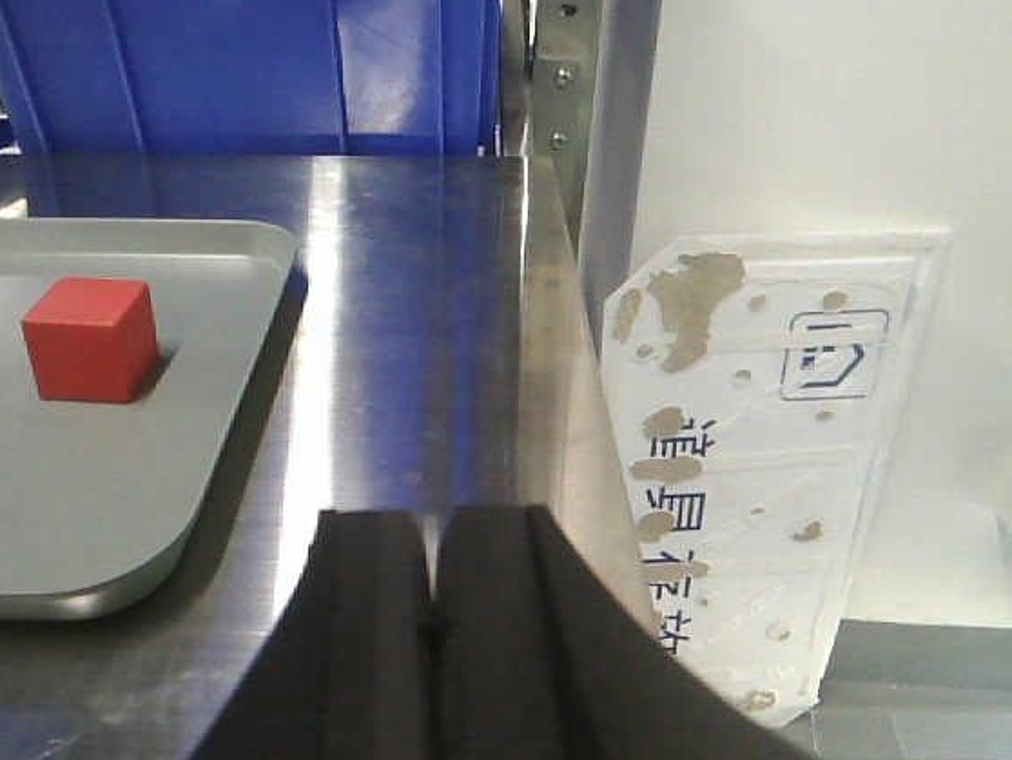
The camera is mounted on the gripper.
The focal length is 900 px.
The red block width?
[A] 0.046 metres
[B] 0.116 metres
[C] 0.183 metres
[D] 0.073 metres
=> A
Is the white labelled panel nearer the camera than the red block, or is it the reverse?
[A] the red block
[B] the white labelled panel
=> A
